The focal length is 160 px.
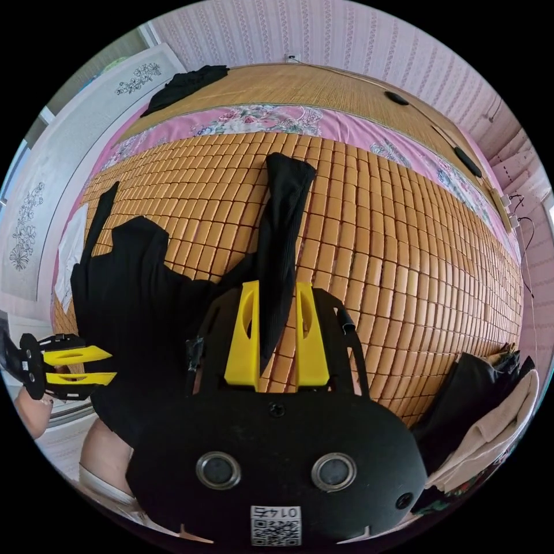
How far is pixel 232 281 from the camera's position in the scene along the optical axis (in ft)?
0.66

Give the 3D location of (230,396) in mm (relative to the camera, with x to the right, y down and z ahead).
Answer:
(-16, 39, 47)

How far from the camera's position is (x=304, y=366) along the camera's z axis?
63 millimetres

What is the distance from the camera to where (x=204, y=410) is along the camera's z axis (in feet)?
0.14

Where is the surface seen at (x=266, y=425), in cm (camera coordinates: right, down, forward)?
(-0.3, 4.4, 3.9)

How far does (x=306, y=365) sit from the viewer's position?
0.209 ft

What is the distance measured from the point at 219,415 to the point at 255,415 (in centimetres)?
1.2

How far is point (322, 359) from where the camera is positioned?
6.5 centimetres

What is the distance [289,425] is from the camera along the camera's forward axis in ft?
0.13

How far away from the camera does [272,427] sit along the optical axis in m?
0.04

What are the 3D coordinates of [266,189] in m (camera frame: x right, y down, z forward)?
(-0.015, -0.147, 0.230)

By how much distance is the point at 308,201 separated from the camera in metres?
0.22

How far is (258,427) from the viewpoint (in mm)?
38

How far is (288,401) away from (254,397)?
0.038ft
